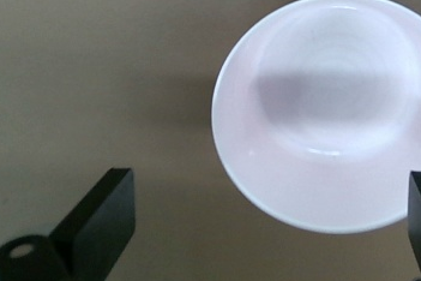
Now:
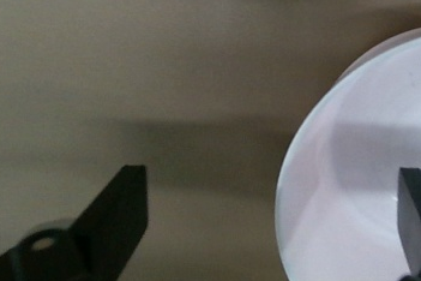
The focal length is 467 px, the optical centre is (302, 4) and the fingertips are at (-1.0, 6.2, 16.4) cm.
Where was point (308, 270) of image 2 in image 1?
[246, 175]
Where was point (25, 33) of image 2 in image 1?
[38, 3]
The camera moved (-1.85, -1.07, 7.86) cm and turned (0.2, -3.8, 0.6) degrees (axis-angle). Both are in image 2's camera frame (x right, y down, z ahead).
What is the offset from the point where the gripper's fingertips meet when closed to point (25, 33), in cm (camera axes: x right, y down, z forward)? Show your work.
Same point in image 1: (38, 3)
Lens distortion: small
Corrected for the turn = (38, 3) rotated by (-0.2, 3.8, -0.6) degrees = (77, 7)
Parallax in x = 77 - 25 = 52 px
Pixels from centre = 77 - 302 = -225 px
Depth = (focal length × move right - pixels from centre × move ahead) / parallax = (467 × (-1.85) - (-225) × 7.86) / 52 = (-863.95 - (-1768.5)) / 52 = 904.55 / 52 = 17.4 cm
Right of the camera = (x - centre x) × depth / focal length = (25 - 302) × 17.4 / 467 = -10.3 cm
Down from the camera = (y - centre y) × depth / focal length = (33 - 4) × 17.4 / 467 = 1.1 cm
From the fingertips = (right, down, depth) - fingertips = (-10.3, 1.1, 17.4) - (-1.0, 6.2, 16.4) = (-9.3, -5.1, 1.0) cm
Between the fingers? no
